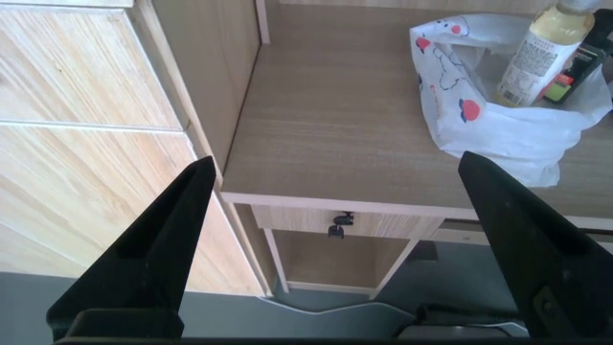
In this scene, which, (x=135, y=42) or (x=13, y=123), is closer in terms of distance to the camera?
(x=135, y=42)

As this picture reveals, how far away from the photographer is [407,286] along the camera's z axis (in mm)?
1021

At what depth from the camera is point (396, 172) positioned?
1.383ft

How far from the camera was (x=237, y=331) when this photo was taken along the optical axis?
962mm

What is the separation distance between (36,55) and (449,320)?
111.4cm

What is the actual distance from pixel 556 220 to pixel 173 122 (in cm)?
30.1

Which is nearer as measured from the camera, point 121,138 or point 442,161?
point 121,138

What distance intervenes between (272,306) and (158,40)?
894mm

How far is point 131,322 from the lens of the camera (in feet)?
0.22

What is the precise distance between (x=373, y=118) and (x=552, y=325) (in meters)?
0.42

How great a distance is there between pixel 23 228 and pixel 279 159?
531 mm

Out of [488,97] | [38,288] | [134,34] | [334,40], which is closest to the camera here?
[134,34]

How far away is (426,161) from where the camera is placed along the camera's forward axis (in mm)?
434

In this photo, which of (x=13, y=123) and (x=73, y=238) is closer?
(x=13, y=123)

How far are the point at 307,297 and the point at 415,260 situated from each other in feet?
1.25

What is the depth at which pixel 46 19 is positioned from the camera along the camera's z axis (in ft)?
0.73

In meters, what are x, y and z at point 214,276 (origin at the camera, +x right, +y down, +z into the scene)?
(-0.232, 0.239, 0.776)

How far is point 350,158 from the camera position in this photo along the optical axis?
1.421ft

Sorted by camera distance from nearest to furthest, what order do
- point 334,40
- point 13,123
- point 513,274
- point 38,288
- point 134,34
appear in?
point 513,274, point 134,34, point 13,123, point 334,40, point 38,288

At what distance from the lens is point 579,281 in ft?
0.24

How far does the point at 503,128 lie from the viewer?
0.36 metres

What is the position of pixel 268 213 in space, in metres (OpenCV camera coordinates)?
(-0.059, 0.051, 0.477)

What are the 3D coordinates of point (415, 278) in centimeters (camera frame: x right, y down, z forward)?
(35.2, 32.4, 103.5)
